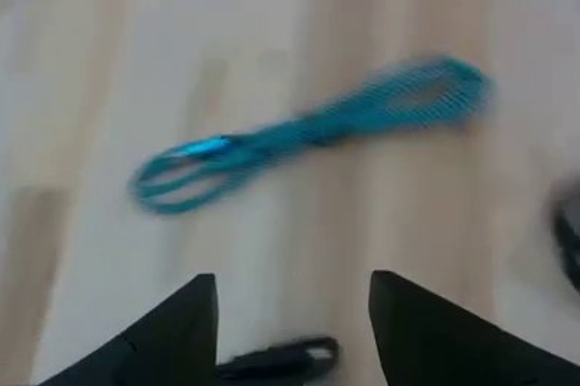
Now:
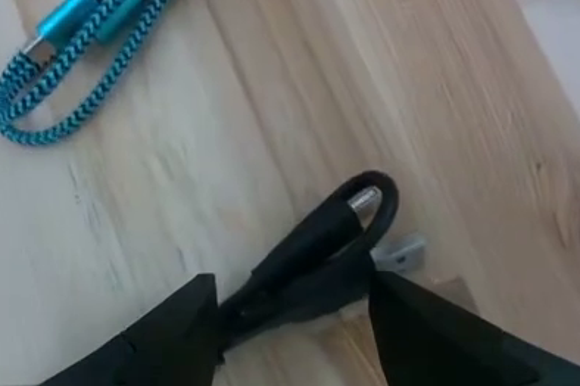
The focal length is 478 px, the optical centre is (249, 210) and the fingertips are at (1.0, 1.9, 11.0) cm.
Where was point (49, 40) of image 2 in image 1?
[190, 157]
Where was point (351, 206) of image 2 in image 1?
[308, 354]
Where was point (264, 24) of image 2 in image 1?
[329, 202]
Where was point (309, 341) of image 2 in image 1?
out of view
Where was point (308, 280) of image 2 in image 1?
[261, 383]
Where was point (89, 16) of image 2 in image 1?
[220, 153]
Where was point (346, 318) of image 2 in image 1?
out of view
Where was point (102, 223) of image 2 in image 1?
[169, 278]
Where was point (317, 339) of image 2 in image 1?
out of view
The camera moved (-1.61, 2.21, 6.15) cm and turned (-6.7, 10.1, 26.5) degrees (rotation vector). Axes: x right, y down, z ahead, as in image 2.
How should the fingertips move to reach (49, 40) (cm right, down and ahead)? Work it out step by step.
Match in image 1: (190, 157)
Lens distortion: small
Without the rotation = (190, 157) rotated by (6.7, -10.1, -26.5) degrees = (71, 152)
Disparity in y = 152 - 40 = 112 px
Pixels from centre = 152 - 210 = -58 px
Depth = (focal length · move down - pixels from centre · move ahead) / disparity = (478 · 2.21 - (-58) · 6.15) / 112 = (1056.38 - (-356.7)) / 112 = 1413.08 / 112 = 12.6 cm
Right of the camera = (x - centre x) · depth / focal length = (49 - 249) · 12.6 / 478 = -5.3 cm
Down from the camera = (y - centre y) · depth / focal length = (40 - 210) · 12.6 / 478 = -4.5 cm
From the fingertips = (right, down, depth) - fingertips = (-5.3, -4.5, 12.6) - (1.0, 1.9, 11.0) = (-6.3, -6.4, 1.6) cm
Between the fingers? no
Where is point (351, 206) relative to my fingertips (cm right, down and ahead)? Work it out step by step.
Match in image 1: (308, 354)
Lens distortion: small
Without the rotation = (308, 354) rotated by (6.7, -10.1, -26.5) degrees = (269, 274)
Disparity in x = 269 - 351 = -82 px
Pixels from centre = 269 - 249 = 20 px
Depth = (focal length · move right - pixels from centre · move ahead) / disparity = (478 · (-1.61) - 20 · 6.15) / (-82) = (-769.58 - 123) / (-82) = -892.58 / (-82) = 10.9 cm
Right of the camera = (x - centre x) · depth / focal length = (351 - 249) · 10.9 / 478 = 2.3 cm
Down from the camera = (y - centre y) · depth / focal length = (206 - 210) · 10.9 / 478 = -0.1 cm
From the fingertips = (right, down, depth) - fingertips = (2.3, -0.1, 10.9) - (1.0, 1.9, 11.0) = (1.3, -2.0, -0.1) cm
Between the fingers? no
